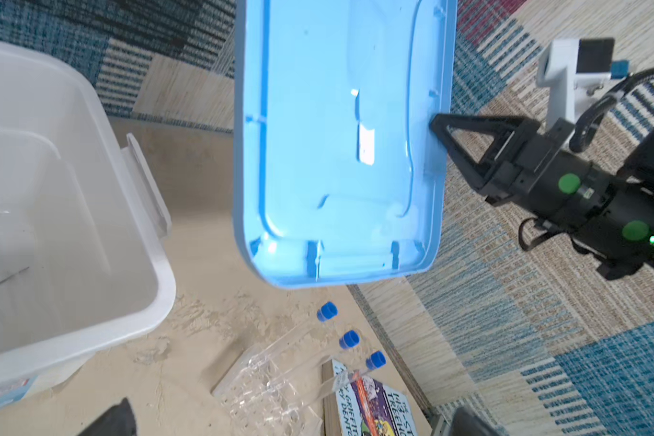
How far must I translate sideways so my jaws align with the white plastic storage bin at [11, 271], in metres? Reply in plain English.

The arm's lateral step to align the jaws with the white plastic storage bin at [11, 271] is 0.273 m left.

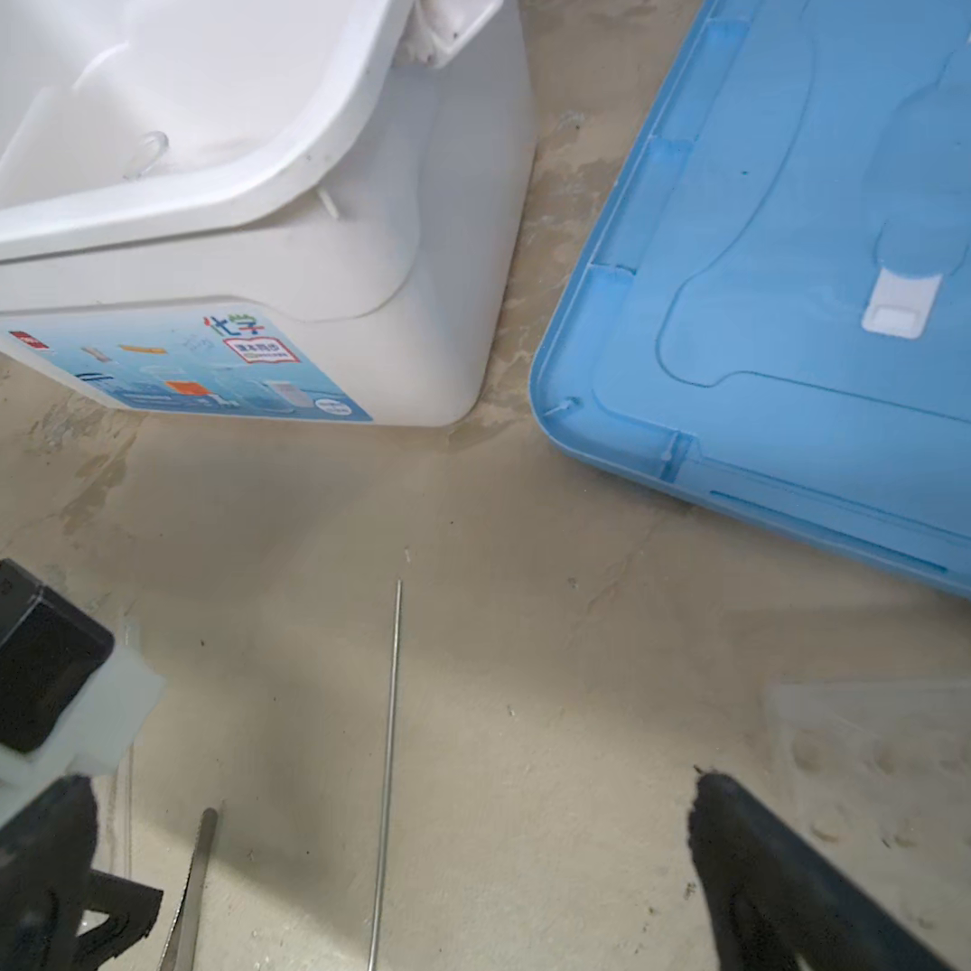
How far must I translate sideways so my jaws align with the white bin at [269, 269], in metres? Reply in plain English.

The arm's lateral step to align the jaws with the white bin at [269, 269] is 0.038 m left.

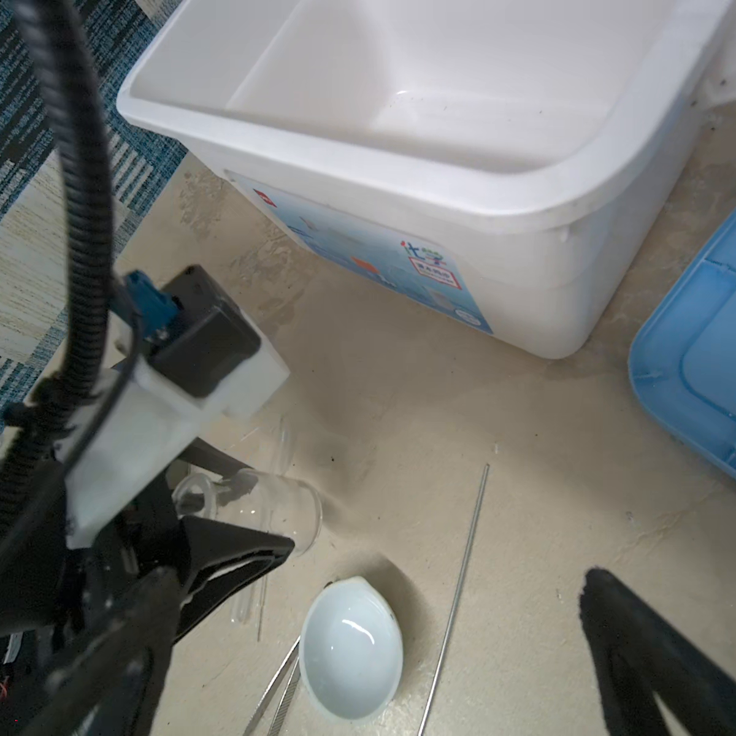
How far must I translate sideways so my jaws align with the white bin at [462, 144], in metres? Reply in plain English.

The arm's lateral step to align the jaws with the white bin at [462, 144] is 0.075 m right.

